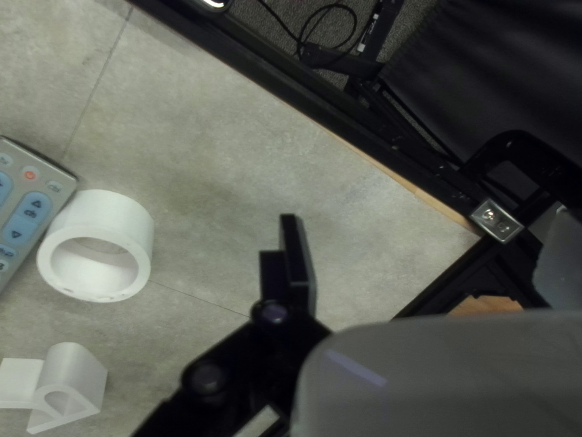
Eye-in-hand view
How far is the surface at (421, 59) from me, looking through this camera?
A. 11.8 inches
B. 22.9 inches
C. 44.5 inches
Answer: C. 44.5 inches
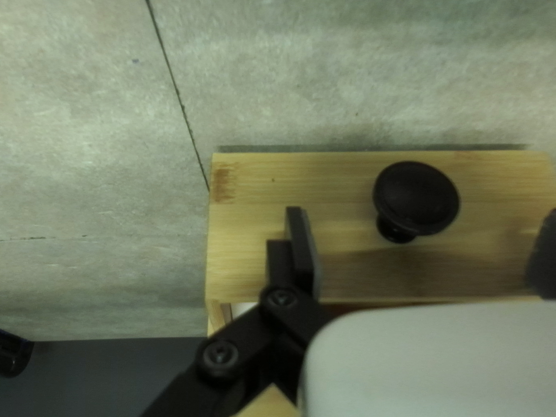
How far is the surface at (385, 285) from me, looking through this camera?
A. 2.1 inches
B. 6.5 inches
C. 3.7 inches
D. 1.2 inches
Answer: B. 6.5 inches
